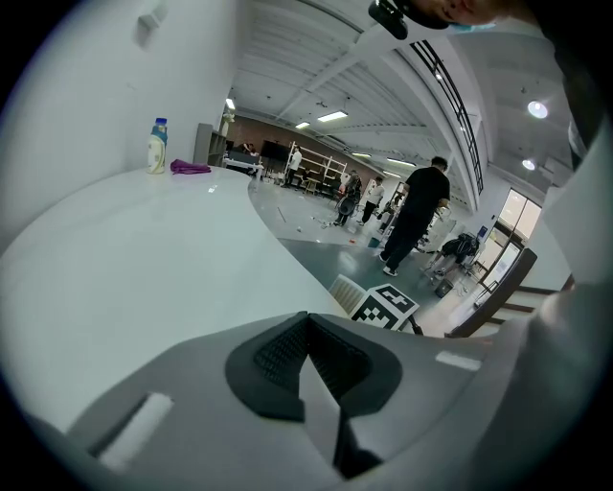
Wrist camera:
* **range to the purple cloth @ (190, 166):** 0.5 m
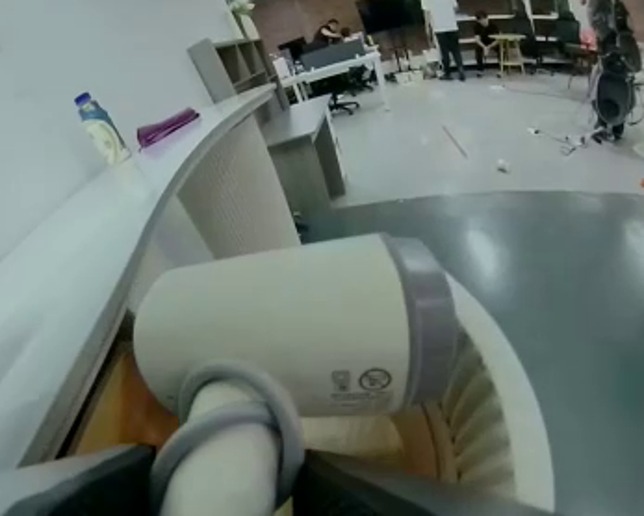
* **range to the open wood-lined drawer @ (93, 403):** 0.2 m
